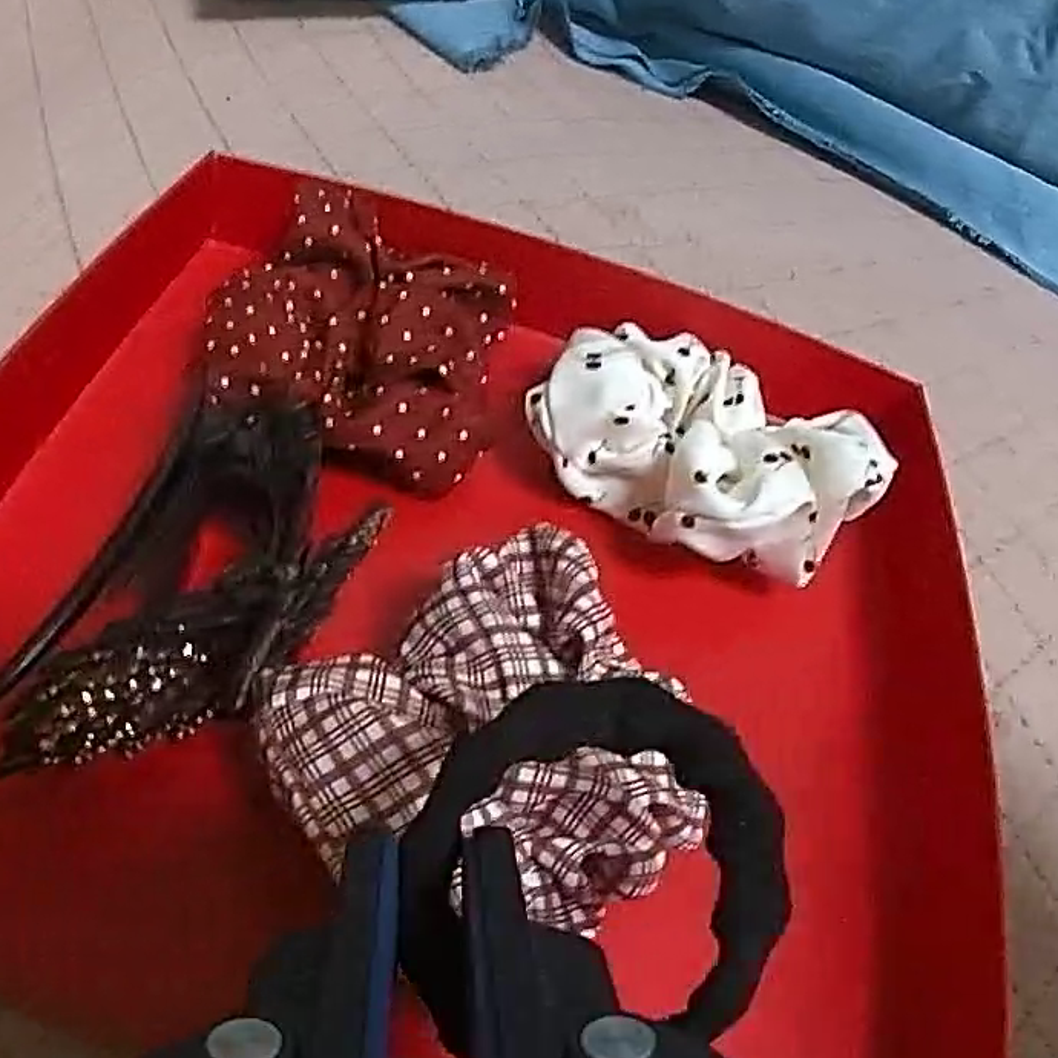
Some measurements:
(1) Sweeping across the image from its left edge, which of the white spotted scrunchie at <712, 454> or the maroon dotted scrunchie at <359, 347> would the gripper draw level with first?
A) the white spotted scrunchie
B) the maroon dotted scrunchie
Solution: B)
(2) If you counted objects on each side of the photo's vertical midline, which side's count, left or right, would leave out the red tray at <949, 814>?
A) right
B) left
Solution: B)
(3) If a zoomed-in crop is centered on the white spotted scrunchie at <712, 454> and I want it on the maroon dotted scrunchie at <359, 347> instead, which way do I slide the crop, left or right?
A) right
B) left
Solution: B)
